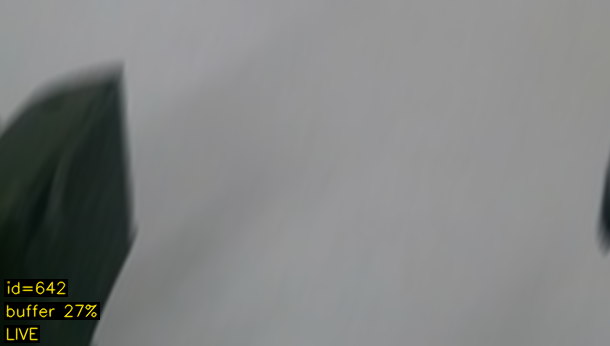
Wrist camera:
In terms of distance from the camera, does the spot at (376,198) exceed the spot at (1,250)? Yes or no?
yes
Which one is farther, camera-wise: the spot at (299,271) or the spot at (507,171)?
spot at (507,171)
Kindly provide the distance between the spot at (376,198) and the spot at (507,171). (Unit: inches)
1.5
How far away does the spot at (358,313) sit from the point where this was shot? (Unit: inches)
6.3
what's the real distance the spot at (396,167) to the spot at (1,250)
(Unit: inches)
4.8
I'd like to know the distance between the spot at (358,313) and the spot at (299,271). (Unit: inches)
0.6
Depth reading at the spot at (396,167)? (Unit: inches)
7.0
